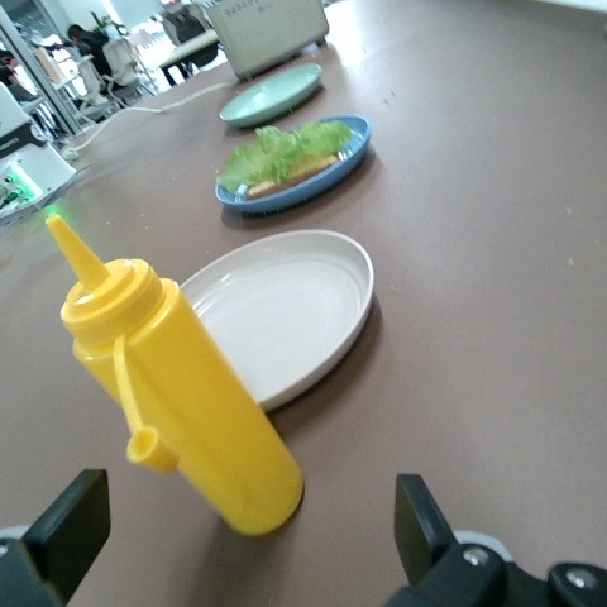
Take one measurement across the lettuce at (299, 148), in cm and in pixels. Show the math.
True span ≈ 15.6 cm
Endpoints: (225, 164), (349, 138)
Apparent span = √((349 - 225)² + (164 - 138)²) = 127 px
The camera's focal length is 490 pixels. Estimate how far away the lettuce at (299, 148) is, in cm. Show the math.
Depth = focal length × true span / apparent span = 490 × 15.6 / 127 = 60.2 cm
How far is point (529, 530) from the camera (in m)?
0.20
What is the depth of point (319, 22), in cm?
114.1
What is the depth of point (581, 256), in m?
0.31
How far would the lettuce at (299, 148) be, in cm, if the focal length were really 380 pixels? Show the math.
Depth = focal length × true span / apparent span = 380 × 15.6 / 127 = 46.7 cm
